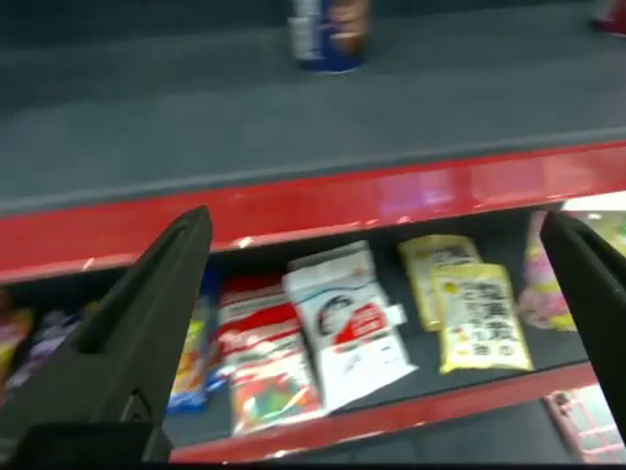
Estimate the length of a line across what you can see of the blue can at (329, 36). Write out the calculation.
Actual size ≈ 7.2 cm
Edges: (291, 36), (367, 36)
Size in pixels = 367 − 291 = 76 px
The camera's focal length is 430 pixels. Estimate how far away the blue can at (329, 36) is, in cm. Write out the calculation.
Distance from the camera = focal length × actual size ÷ size in pixels = 430 × 7.2 ÷ 76 = 40.7 cm
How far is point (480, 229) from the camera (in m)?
0.819
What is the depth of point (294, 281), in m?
0.675
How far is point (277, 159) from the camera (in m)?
0.302
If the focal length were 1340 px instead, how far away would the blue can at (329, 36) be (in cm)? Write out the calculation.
Distance from the camera = focal length × actual size ÷ size in pixels = 1340 × 7.2 ÷ 76 = 126.9 cm
